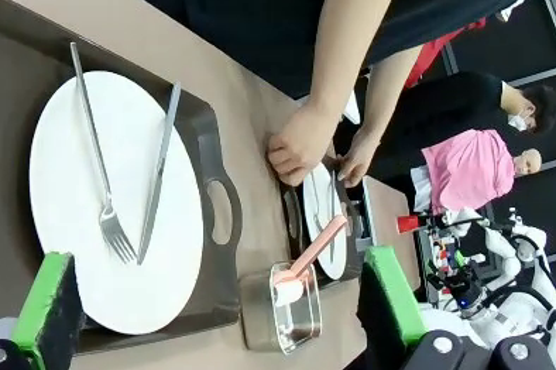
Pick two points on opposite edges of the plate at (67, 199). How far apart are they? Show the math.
Real span ≈ 25.1 cm
Edge pixels: (74, 78), (157, 329)
Span in pixels = √((157 − 74)² + (329 − 78)²) = 264 px
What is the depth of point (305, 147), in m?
0.81
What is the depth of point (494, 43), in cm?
403.0
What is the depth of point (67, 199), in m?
0.42
